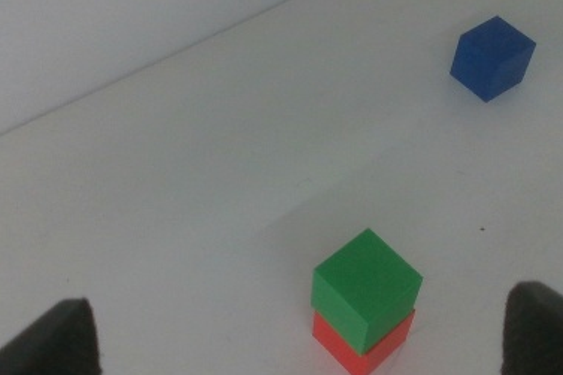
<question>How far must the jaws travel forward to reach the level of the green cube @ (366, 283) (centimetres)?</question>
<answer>25.1 cm</answer>
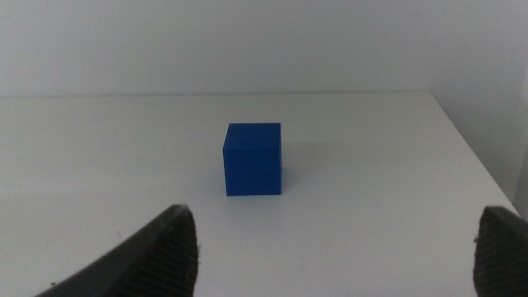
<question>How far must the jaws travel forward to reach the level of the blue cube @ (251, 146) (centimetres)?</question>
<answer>27.1 cm</answer>
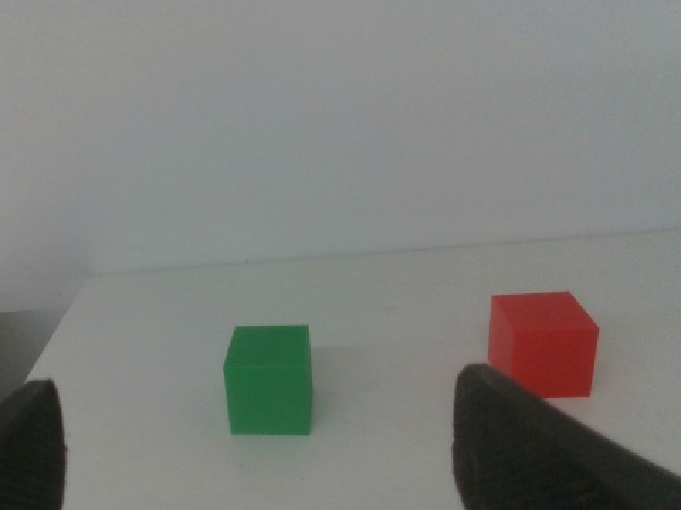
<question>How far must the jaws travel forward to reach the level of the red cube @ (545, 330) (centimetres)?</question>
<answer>24.6 cm</answer>
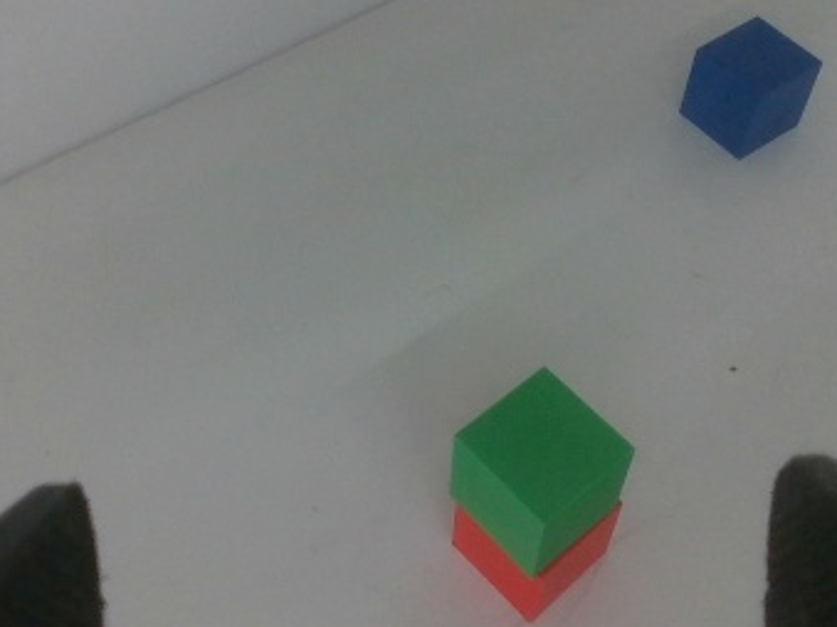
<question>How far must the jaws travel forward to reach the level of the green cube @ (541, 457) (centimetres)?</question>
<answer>25.1 cm</answer>
